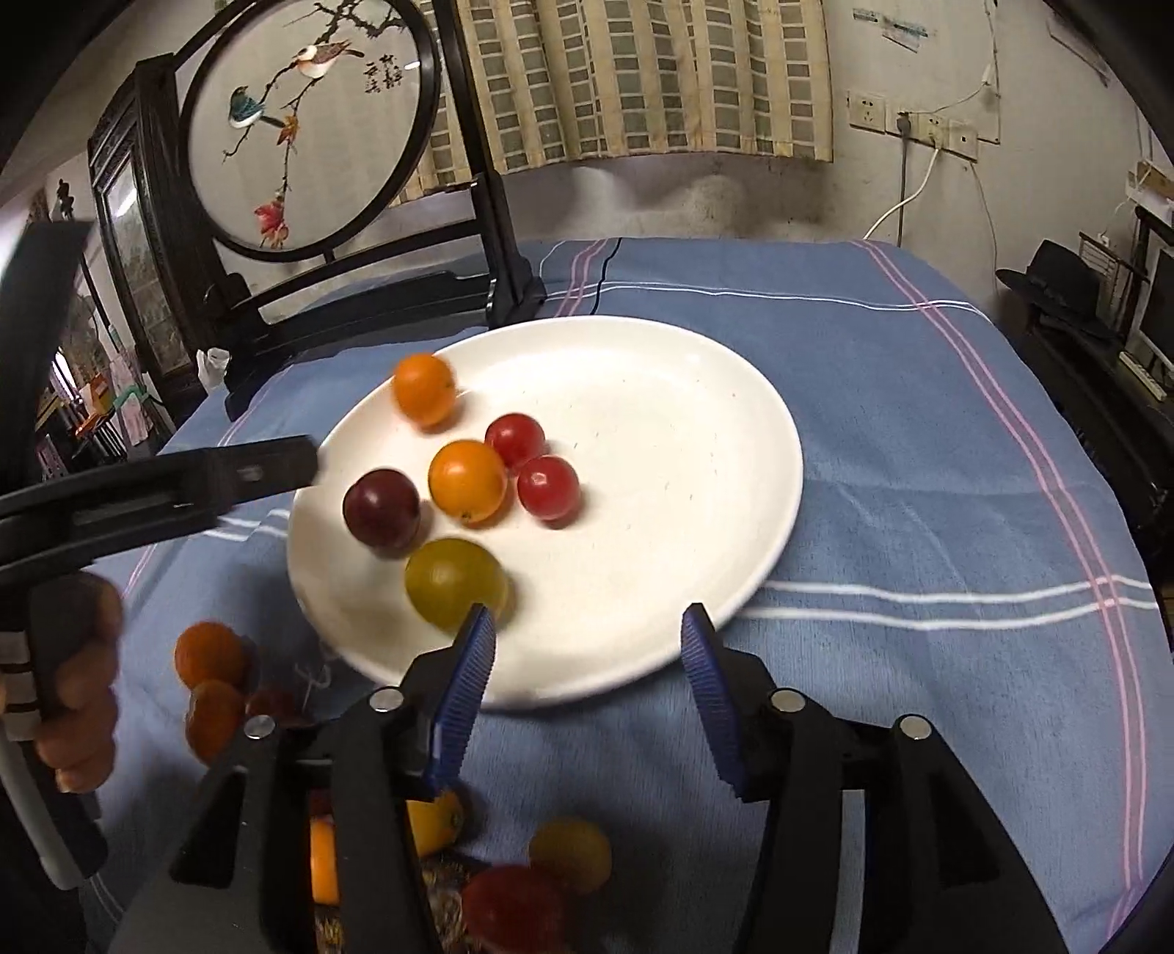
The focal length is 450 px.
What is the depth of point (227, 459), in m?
0.102
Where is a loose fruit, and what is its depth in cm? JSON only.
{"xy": [569, 856], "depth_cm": 10.1}
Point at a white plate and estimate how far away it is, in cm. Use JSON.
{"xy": [698, 412], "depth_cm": 24.5}
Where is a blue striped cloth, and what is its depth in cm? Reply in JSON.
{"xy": [918, 456], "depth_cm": 20.6}
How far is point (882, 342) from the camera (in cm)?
28.6
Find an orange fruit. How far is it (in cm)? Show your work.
Location: (468, 481)
Opposite edges: (468, 439), (468, 526)
Size in the image = 526 - 439 = 87 px
Physical size ≈ 4.0 cm
Distance from the camera = focal length * physical size / size in the image = 450 * 4.0 / 87 = 20.7 cm
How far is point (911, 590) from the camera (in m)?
0.158
